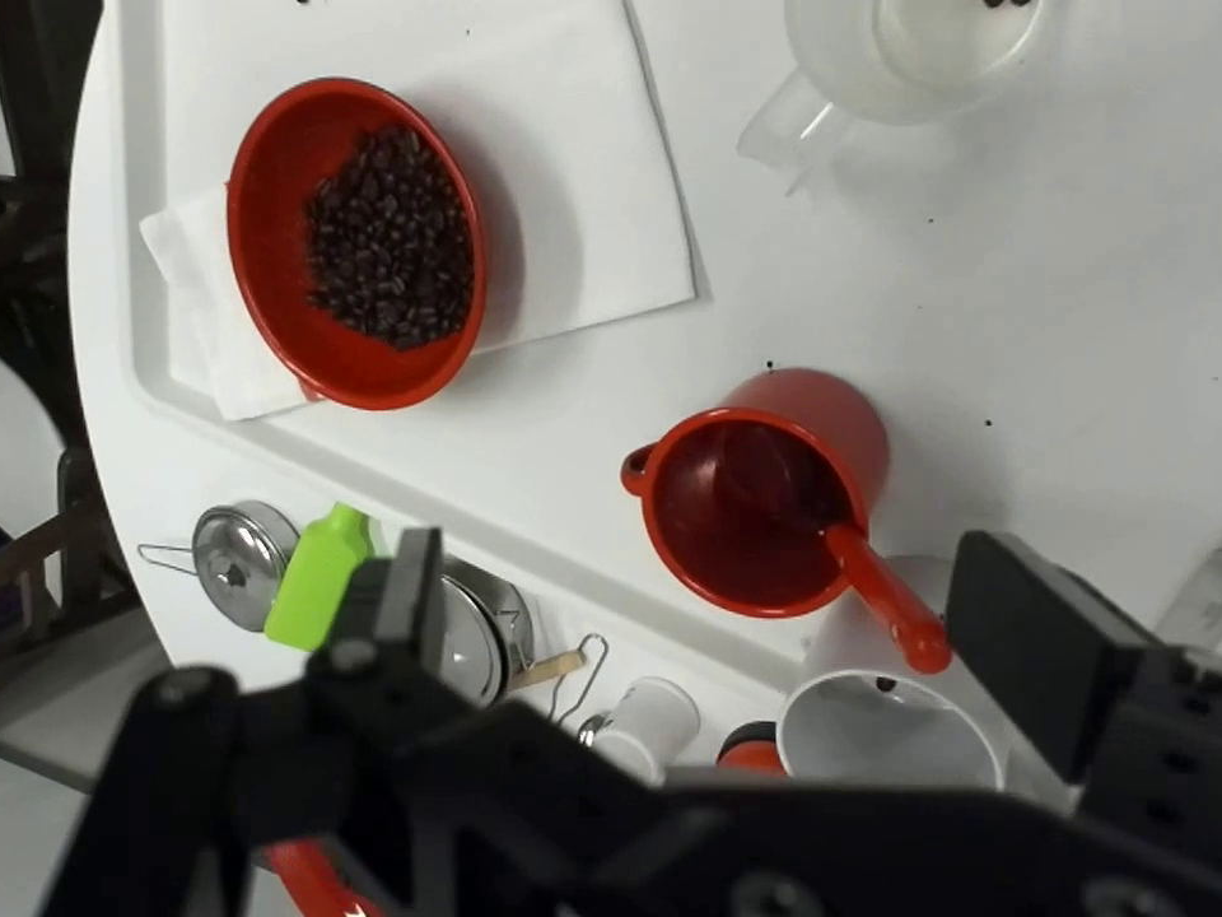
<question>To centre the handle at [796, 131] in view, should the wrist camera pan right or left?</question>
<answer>Right</answer>
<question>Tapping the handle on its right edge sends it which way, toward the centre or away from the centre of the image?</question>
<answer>Toward the centre</answer>
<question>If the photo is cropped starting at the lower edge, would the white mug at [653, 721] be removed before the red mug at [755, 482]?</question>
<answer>Yes</answer>
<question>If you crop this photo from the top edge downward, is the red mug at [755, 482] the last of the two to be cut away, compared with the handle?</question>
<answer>Yes</answer>
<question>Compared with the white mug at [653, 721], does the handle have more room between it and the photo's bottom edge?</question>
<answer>Yes</answer>
